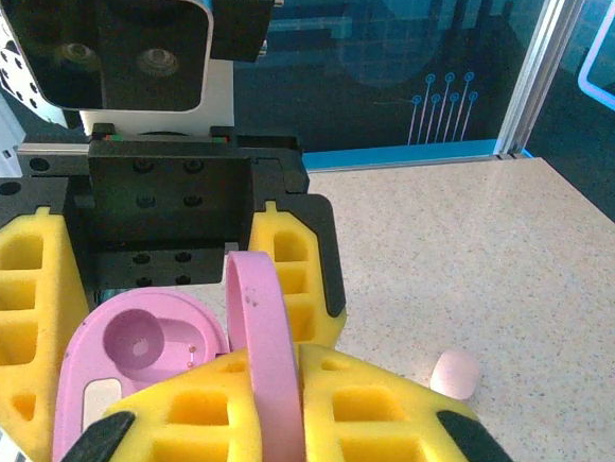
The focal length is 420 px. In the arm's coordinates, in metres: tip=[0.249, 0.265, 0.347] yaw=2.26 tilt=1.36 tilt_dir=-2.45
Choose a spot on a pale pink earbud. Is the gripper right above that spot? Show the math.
Pale pink earbud: at (456, 375)
Where the gripper would land: (283, 366)
Offset right in the picture ≈ 0.180 m
Offset up in the picture ≈ 0.176 m, after correcting for the viewing angle (in raw pixels, the point is below the landing spot)
Picture right, in the arm's axes = (cos(yaw), sin(yaw)) = (cos(2.26), sin(2.26)) = (-0.636, 0.772)
Picture up, in the arm's axes = (-sin(yaw), cos(yaw)) = (-0.772, -0.636)
Move = offset right * picture right + offset up * picture up = 0.180 * (-0.636, 0.772) + 0.176 * (-0.772, -0.636) = (-0.250, 0.027) m
Target = tip + move = (0.249, 0.265) + (-0.250, 0.027) = (-0.001, 0.292) m
Distance to move = sqrt((-0.250)^2 + 0.027^2) = 0.251 m
Lined up (within 0.02 m)? 0.251 >= 0.02, so no
